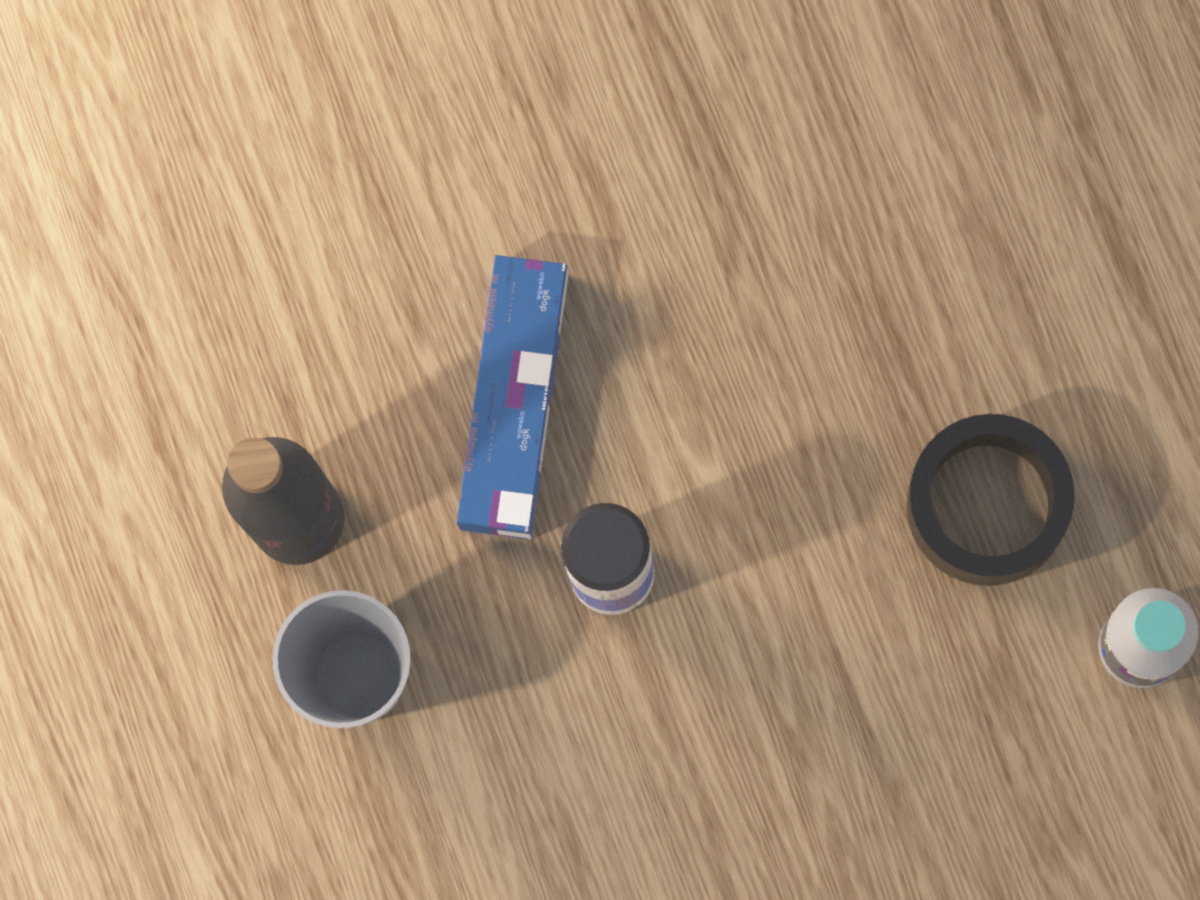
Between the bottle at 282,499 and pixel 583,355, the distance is 0.27 m.
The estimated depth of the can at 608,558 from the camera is 2.39 m.
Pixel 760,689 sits 2.51 m from the camera.
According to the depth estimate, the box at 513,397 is 2.50 m from the camera.
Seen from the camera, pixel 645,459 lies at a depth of 2.53 m.
